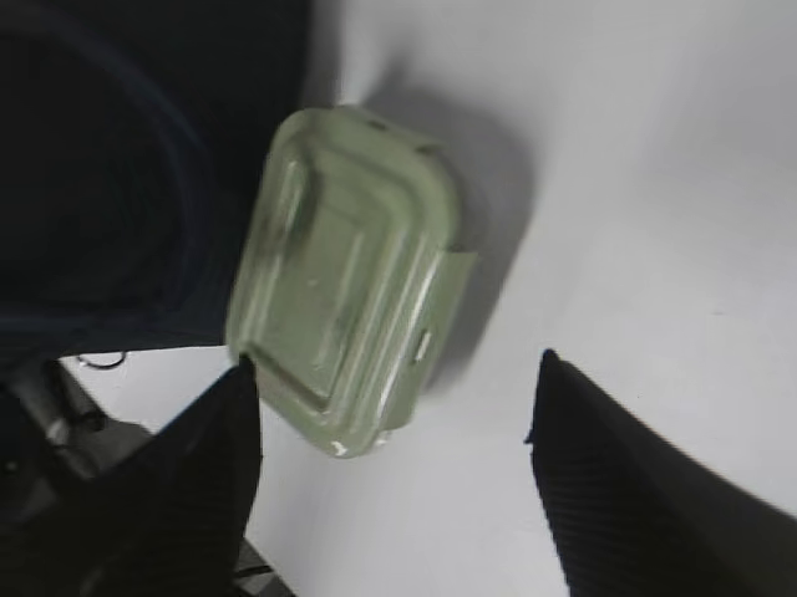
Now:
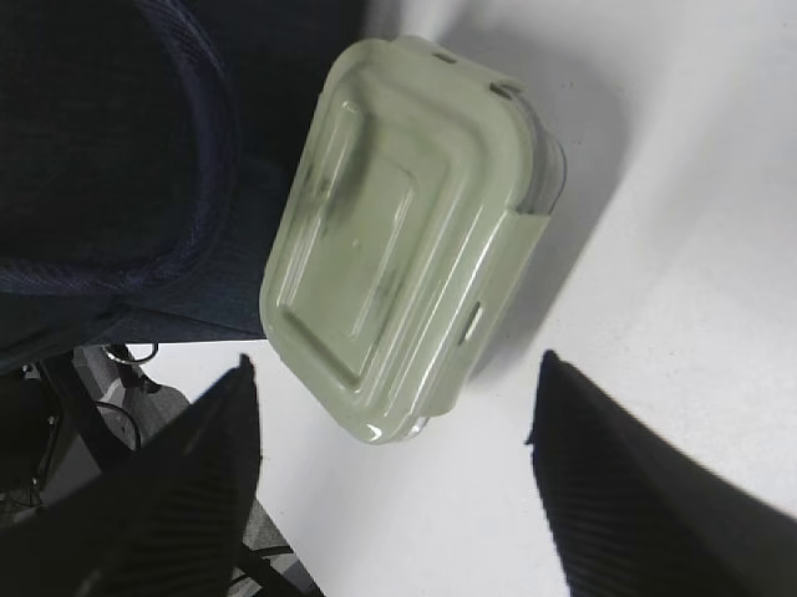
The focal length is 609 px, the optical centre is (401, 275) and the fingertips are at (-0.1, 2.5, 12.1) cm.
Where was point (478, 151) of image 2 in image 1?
[412, 202]
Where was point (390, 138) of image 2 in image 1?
[334, 192]
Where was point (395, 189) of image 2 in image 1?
[342, 236]
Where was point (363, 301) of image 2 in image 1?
[324, 333]
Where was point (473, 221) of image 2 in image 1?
[415, 261]
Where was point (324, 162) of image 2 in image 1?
[277, 213]
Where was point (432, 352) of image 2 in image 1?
[390, 374]
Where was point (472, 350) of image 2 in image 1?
[423, 370]
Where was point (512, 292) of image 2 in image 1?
[451, 319]
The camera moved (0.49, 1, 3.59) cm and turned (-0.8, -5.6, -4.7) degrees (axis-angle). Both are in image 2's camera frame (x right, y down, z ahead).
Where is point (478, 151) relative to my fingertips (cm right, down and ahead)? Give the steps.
Same point in image 1: (412, 202)
Lens distortion: small
Without the rotation = (412, 202) rotated by (0.8, 5.6, 4.7) degrees = (478, 196)
Parallax in y = 196 - 151 = 45 px
Pixels from centre = 196 - 275 = -79 px
Depth = (focal length · move down - pixels from centre · move ahead) / parallax = (609 · 1 - (-79) · 3.59) / 45 = (609 - (-283.61)) / 45 = 892.61 / 45 = 19.8 cm
Right of the camera = (x - centre x) · depth / focal length = (478 - 401) · 19.8 / 609 = 2.5 cm
Down from the camera = (y - centre y) · depth / focal length = (151 - 275) · 19.8 / 609 = -4.0 cm
Offset = (right, down, depth) - fingertips = (2.5, -4.0, 19.8) - (-0.1, 2.5, 12.1) = (2.6, -6.5, 7.7) cm
Is that point where the fingertips would close? no
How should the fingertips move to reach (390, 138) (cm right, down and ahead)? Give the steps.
Same point in image 1: (334, 192)
Lens distortion: small
Without the rotation = (334, 192) rotated by (0.8, 5.6, 4.7) degrees = (401, 181)
Parallax in y = 181 - 138 = 43 px
Pixels from centre = 181 - 275 = -94 px
Depth = (focal length · move down - pixels from centre · move ahead) / parallax = (609 · 1 - (-94) · 3.59) / 43 = (609 - (-337.46)) / 43 = 946.46 / 43 = 22.0 cm
Right of the camera = (x - centre x) · depth / focal length = (390 - 401) · 22.0 / 609 = -0.4 cm
Down from the camera = (y - centre y) · depth / focal length = (138 - 275) · 22.0 / 609 = -4.9 cm
Offset = (right, down, depth) - fingertips = (-0.4, -4.9, 22.0) - (-0.1, 2.5, 12.1) = (-0.3, -7.4, 9.9) cm
Is that point where the fingertips would close? no
